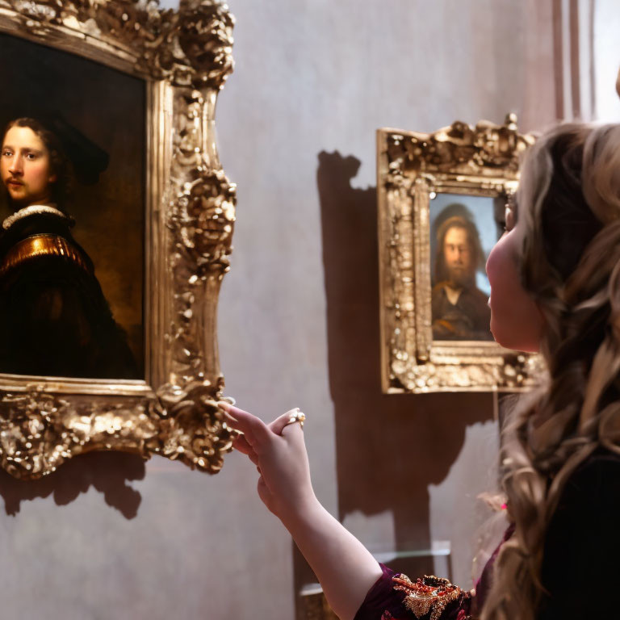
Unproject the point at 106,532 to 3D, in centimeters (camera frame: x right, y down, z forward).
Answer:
(-70, 76, 317)

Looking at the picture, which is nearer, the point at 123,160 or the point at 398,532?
the point at 123,160

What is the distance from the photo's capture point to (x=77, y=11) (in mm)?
3031

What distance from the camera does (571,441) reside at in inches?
54.7

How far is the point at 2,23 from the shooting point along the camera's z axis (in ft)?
9.29

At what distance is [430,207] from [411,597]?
2309 mm

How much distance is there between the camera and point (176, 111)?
334 centimetres

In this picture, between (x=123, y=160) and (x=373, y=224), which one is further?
(x=373, y=224)

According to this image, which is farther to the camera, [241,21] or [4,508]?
[241,21]

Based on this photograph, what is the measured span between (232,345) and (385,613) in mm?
1718

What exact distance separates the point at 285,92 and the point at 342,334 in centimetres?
106

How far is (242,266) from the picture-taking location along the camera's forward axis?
3713mm

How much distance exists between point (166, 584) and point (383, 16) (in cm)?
269

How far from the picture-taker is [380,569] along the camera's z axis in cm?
216

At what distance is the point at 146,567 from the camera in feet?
10.8

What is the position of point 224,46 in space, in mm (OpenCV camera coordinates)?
(-311, -963, 3381)

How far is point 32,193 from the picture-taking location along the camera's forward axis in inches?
114

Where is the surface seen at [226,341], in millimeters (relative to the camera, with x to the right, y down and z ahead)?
(-327, 125, 3621)

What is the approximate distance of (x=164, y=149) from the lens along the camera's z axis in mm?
3281

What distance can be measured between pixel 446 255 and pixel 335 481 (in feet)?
3.66

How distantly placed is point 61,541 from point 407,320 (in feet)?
5.65
